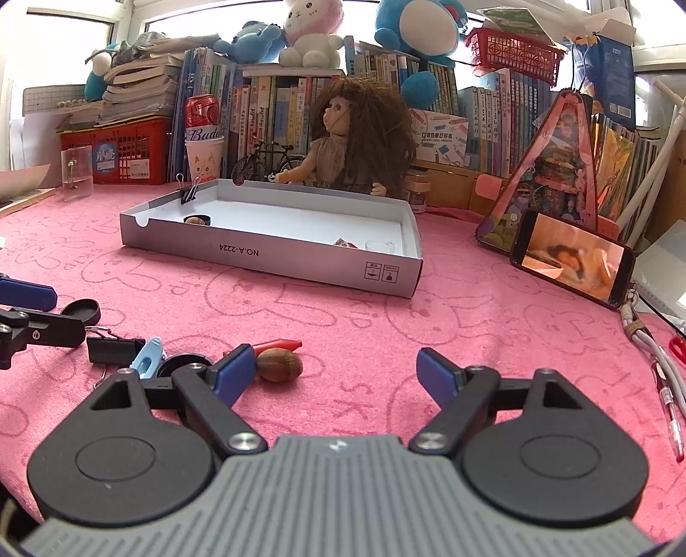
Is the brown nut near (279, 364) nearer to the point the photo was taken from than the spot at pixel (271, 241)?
Yes.
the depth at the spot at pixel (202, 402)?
About 2.7 inches.
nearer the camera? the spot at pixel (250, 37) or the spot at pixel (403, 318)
The spot at pixel (403, 318).
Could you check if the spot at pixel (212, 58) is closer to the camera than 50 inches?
Yes.
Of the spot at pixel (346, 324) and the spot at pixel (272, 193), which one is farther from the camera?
The spot at pixel (272, 193).
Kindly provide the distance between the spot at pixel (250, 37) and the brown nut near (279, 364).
About 27.3 inches.
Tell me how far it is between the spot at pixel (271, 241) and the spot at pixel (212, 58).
About 21.6 inches.
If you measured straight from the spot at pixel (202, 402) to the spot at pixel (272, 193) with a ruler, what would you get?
About 17.3 inches.
